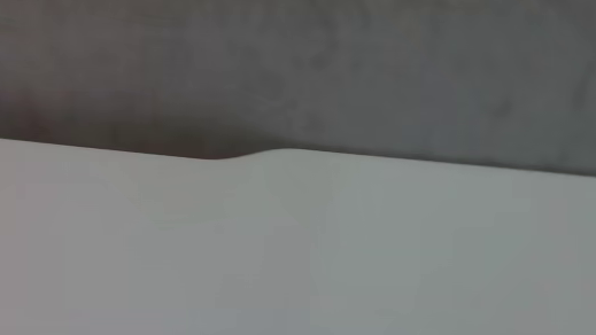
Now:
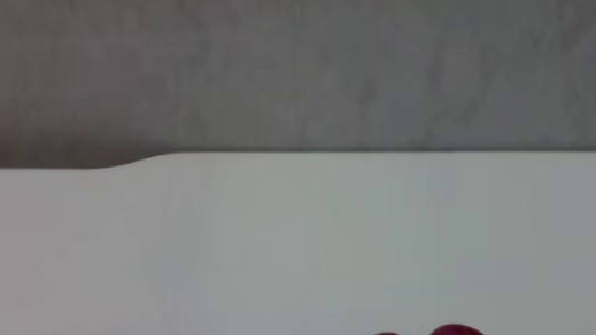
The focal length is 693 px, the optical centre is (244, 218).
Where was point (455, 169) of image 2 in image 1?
[587, 200]
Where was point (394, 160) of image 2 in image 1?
[520, 182]
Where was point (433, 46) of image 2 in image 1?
[582, 67]
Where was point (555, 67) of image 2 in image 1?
out of view
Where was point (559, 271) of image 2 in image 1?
out of view
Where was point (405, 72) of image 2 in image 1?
[546, 91]
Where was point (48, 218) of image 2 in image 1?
[160, 218]
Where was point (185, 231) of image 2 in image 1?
[297, 247]
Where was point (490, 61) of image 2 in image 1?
out of view
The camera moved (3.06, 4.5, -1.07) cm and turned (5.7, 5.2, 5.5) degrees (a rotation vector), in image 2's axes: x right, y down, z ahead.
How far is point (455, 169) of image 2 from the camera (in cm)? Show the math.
In image 1: (587, 200)
Lens distortion: small
With the camera's turn undone = (587, 200) rotated by (-5.7, -5.2, -5.5) degrees = (512, 240)
Disparity in y = 240 - 169 = 71 px
Pixels from centre = 240 - 218 = 22 px
Depth = (focal length * move down - pixels from centre * move ahead) / disparity = (693 * 4.5 - 22 * (-1.07)) / 71 = (3118.5 - (-23.54)) / 71 = 3142.04 / 71 = 44.3 cm
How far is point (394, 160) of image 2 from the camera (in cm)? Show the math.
In image 1: (520, 182)
Lens distortion: small
With the camera's turn undone = (520, 182) rotated by (-5.7, -5.2, -5.5) degrees = (448, 228)
Disparity in y = 228 - 160 = 68 px
Pixels from centre = 228 - 218 = 10 px
Depth = (focal length * move down - pixels from centre * move ahead) / disparity = (693 * 4.5 - 10 * (-1.07)) / 68 = (3118.5 - (-10.7)) / 68 = 3129.2 / 68 = 46.0 cm
